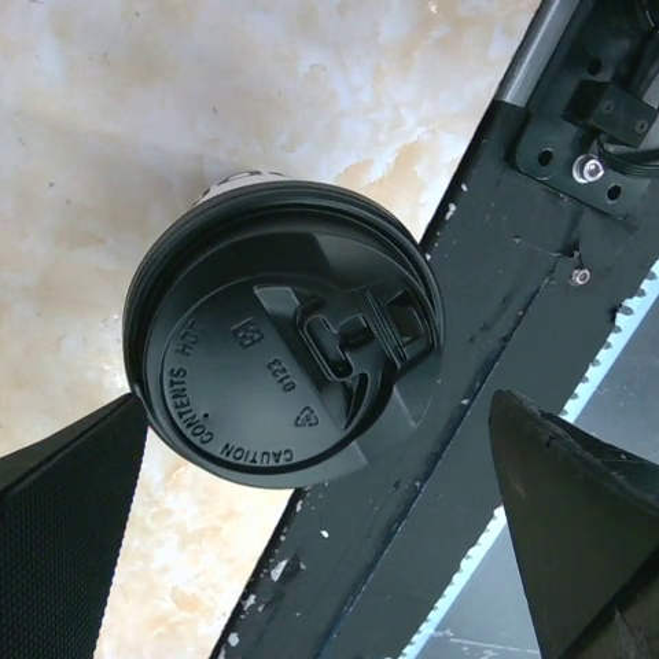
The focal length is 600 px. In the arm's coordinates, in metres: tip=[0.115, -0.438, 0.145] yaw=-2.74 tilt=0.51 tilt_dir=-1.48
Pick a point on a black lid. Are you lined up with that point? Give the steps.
Black lid: pixel (282, 350)
Going straight down, the gripper lands at: (310, 386)
Gap right in the image ≈ -0.007 m
Gap up in the image ≈ 0.011 m
Image right, in the arm's axes = (cos(yaw), sin(yaw)) = (cos(-2.74), sin(-2.74)) = (-0.920, -0.391)
Image up, in the arm's axes = (-sin(yaw), cos(yaw)) = (0.391, -0.920)
Move = gap right × image right + gap up × image up = -0.007 × (-0.920, -0.391) + 0.011 × (0.391, -0.920) = (0.011, -0.007) m
Goal = tip + move = (0.115, -0.438) + (0.011, -0.007) = (0.126, -0.445) m
Distance to move = √(0.011² + (-0.007)²) = 0.013 m
Lined up (within 0.02 m)? 0.013 < 0.02, so yes
